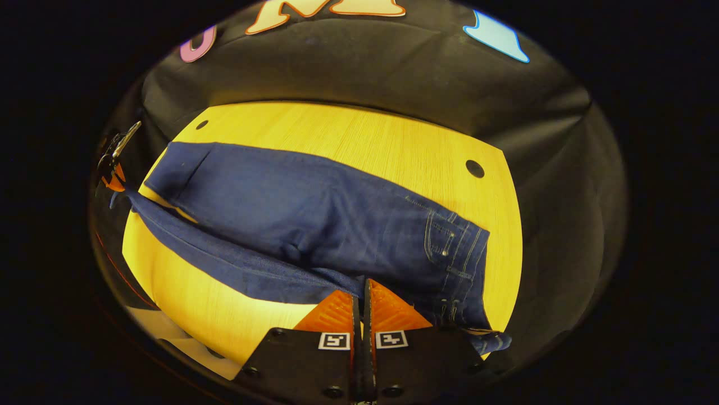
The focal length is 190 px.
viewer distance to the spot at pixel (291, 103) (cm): 38
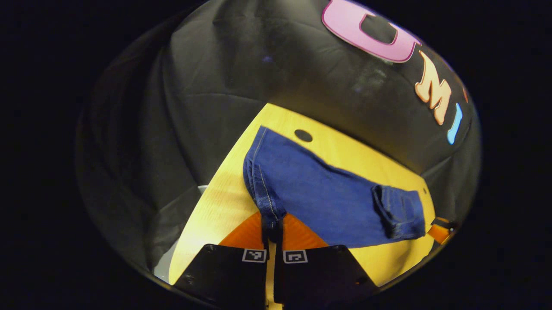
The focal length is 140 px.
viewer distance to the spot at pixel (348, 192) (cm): 22
